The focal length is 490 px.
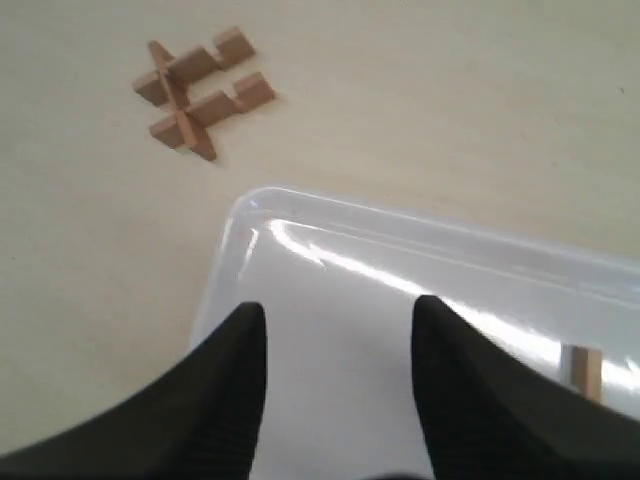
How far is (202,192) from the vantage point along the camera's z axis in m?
0.303

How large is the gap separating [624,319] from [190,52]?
0.274 metres

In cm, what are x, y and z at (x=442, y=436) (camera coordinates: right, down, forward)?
(2.4, 4.2, 9.5)

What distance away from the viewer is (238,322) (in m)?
0.102

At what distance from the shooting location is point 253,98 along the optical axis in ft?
0.969

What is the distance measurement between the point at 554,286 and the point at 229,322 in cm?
20.0

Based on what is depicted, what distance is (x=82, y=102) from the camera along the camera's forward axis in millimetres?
334

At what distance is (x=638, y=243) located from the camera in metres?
0.244

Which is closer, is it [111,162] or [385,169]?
[385,169]

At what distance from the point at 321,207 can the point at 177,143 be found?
102mm

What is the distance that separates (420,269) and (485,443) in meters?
0.196

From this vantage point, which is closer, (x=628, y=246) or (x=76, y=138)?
(x=628, y=246)

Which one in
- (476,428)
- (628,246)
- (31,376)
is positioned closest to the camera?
(476,428)

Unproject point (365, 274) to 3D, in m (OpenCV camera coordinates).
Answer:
(0.026, 0.030, 0.270)

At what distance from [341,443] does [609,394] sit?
5.20 inches

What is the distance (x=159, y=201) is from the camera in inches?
12.13

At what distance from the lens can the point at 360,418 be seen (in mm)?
258

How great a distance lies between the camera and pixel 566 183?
10.11 inches

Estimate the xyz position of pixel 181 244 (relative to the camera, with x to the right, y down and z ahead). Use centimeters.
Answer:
(-8.3, 1.5, 29.9)

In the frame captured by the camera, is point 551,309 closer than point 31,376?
Yes

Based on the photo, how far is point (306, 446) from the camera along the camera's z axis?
0.261m

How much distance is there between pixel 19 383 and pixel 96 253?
0.092 meters

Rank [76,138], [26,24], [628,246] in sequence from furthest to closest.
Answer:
[26,24], [76,138], [628,246]
